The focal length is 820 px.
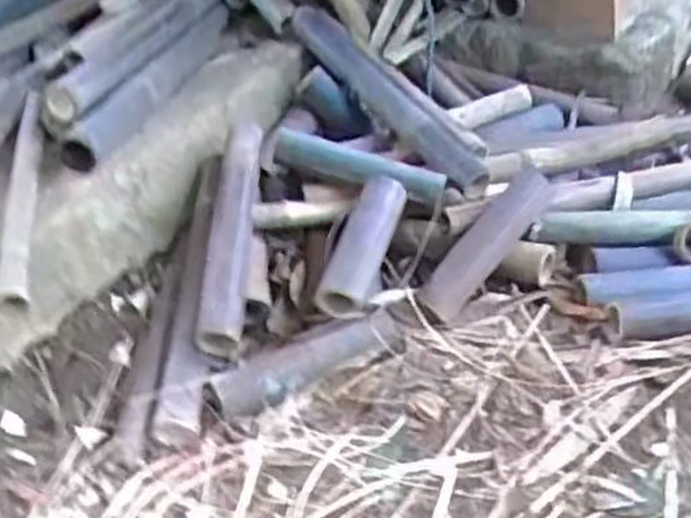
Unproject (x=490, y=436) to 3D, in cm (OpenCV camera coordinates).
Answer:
(22.1, 27.0, 123.1)

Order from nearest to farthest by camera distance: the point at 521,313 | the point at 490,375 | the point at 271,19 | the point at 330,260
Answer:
the point at 490,375
the point at 521,313
the point at 330,260
the point at 271,19

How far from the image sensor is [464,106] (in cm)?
187.7

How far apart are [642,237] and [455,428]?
58.7 centimetres

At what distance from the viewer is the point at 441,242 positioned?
1.52 m

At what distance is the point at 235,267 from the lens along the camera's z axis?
56.28 inches

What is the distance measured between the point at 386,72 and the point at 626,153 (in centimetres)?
58.7

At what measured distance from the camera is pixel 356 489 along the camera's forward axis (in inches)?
46.46

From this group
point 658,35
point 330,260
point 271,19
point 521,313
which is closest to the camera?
point 521,313

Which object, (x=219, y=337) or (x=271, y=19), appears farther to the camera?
(x=271, y=19)

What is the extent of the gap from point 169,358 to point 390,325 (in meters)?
0.38

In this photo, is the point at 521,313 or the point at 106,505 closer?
the point at 106,505

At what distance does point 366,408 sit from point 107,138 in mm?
652

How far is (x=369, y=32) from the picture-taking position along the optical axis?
179.2 cm

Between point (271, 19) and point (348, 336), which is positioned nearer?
point (348, 336)

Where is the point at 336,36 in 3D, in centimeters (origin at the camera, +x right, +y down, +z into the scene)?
(-2.0, -48.1, 176.5)

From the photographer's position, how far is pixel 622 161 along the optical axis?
5.844ft

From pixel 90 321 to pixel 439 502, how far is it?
0.68 metres

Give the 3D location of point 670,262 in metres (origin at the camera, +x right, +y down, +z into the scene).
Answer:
(0.612, 0.006, 1.506)

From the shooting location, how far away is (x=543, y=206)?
1613 mm

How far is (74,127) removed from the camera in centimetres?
143.9

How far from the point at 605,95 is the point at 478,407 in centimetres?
102.8

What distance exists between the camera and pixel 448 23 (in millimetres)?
1925
